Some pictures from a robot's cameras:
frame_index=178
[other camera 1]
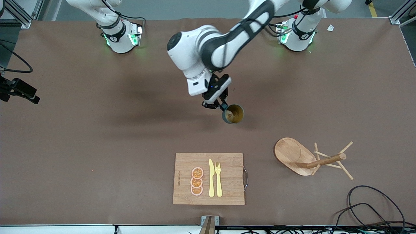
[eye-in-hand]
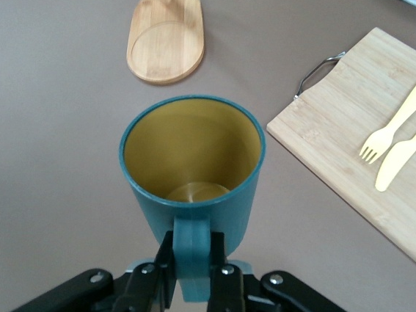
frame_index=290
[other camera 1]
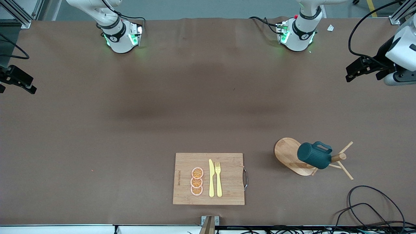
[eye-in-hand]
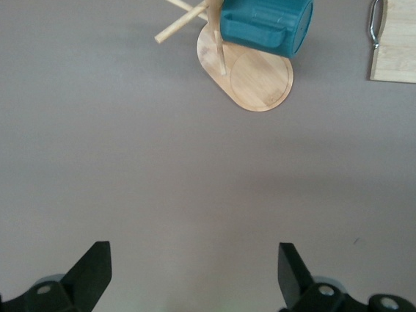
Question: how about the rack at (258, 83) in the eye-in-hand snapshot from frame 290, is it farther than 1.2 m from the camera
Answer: No.

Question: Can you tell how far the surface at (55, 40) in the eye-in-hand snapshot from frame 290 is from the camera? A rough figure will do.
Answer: That's 0.59 m.

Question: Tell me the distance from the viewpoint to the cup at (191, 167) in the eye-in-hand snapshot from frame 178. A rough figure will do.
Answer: 0.23 m or so.

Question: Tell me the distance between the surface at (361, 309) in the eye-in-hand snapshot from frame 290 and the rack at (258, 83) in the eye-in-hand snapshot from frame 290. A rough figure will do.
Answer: Close to 0.52 m.

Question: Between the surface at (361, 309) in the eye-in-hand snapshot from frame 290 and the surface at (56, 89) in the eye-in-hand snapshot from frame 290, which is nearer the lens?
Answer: The closer one is the surface at (361, 309) in the eye-in-hand snapshot from frame 290.

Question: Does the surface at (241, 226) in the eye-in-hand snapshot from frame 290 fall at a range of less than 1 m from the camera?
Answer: Yes.

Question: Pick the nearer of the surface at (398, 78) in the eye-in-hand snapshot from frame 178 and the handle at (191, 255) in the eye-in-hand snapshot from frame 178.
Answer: The handle at (191, 255) in the eye-in-hand snapshot from frame 178 is closest.

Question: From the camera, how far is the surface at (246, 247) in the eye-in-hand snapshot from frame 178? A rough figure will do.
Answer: Around 0.37 m.

